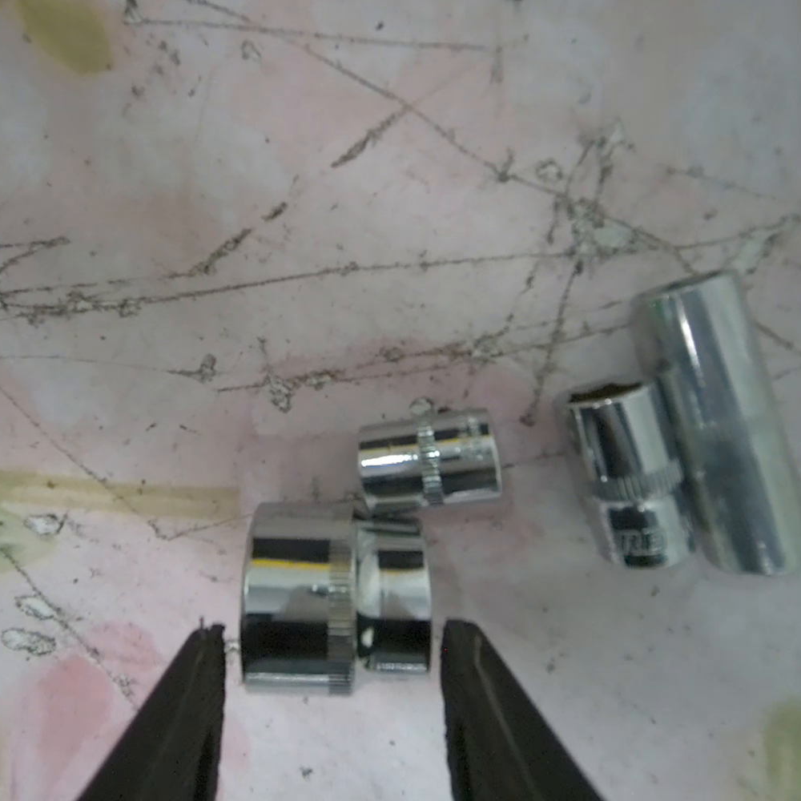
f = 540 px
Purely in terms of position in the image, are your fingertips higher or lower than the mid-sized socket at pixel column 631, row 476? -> lower
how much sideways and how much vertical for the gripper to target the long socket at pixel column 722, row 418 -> right 6.6 centimeters, then up 3.7 centimeters
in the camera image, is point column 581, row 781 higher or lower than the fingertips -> lower
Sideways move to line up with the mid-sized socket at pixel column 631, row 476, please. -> right 5.2 centimeters
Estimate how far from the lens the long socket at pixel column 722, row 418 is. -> 9.1 centimeters
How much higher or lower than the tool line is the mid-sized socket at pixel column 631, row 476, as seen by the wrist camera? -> up 2.8 centimeters
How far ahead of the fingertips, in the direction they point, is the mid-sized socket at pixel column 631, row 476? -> 1.2 centimeters
